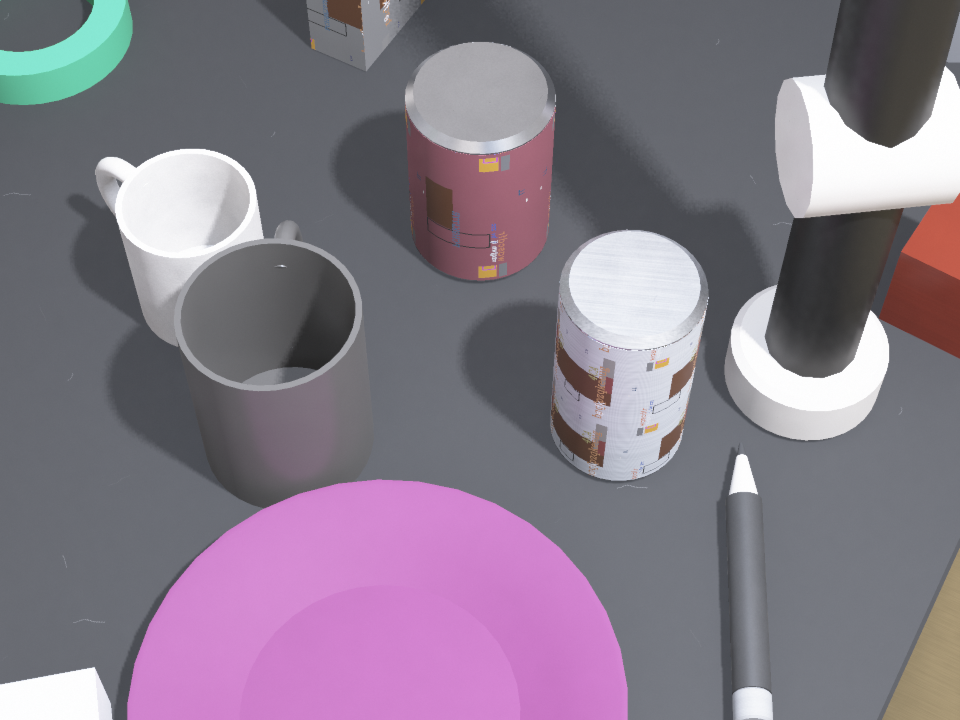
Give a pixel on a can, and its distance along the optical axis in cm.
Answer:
[480,159], 82.0 cm

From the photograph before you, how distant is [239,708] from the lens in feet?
2.517

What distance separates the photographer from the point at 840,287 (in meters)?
0.769

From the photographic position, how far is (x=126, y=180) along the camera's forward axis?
84.3 centimetres

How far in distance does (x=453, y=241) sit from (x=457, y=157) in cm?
6.7

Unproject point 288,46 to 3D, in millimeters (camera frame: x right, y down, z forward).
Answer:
(-112, -184, 1002)

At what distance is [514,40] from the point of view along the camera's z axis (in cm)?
100.5

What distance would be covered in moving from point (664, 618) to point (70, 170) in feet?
1.361

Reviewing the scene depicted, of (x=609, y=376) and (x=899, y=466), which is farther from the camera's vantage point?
(x=899, y=466)

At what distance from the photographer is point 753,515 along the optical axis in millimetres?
808

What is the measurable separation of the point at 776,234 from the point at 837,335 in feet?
0.447

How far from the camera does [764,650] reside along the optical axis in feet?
2.529

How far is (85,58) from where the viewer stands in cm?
96.6

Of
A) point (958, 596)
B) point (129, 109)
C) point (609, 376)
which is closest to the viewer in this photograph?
point (609, 376)

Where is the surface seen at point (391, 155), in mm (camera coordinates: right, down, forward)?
(-49, -114, 955)

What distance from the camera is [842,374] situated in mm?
832

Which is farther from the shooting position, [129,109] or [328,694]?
[129,109]

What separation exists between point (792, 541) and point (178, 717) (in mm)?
299
